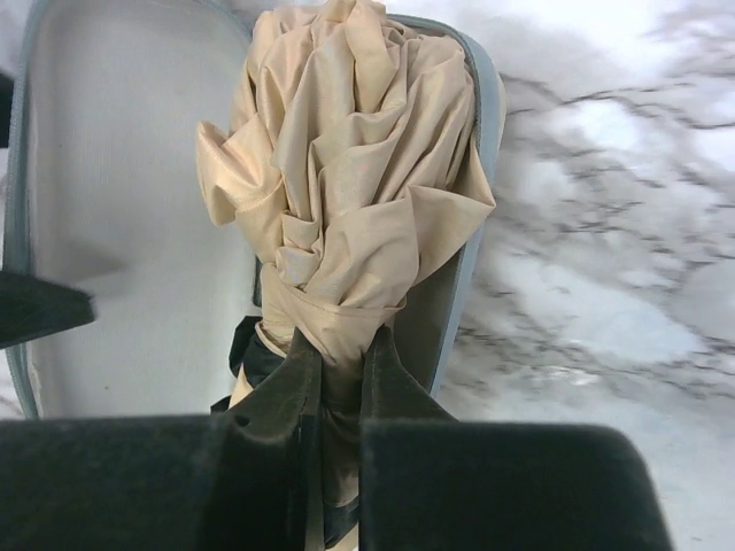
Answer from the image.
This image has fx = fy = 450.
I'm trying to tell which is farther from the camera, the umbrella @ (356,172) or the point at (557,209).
The point at (557,209) sits farther back.
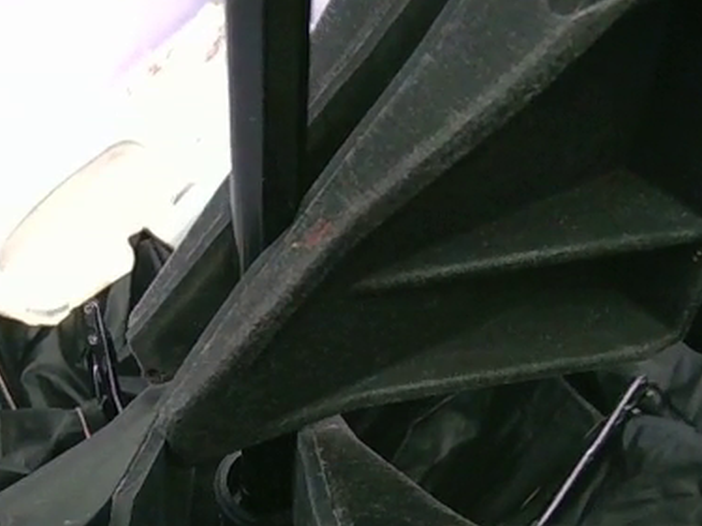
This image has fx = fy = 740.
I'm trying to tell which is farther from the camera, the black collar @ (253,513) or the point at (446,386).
The black collar @ (253,513) sits farther back.
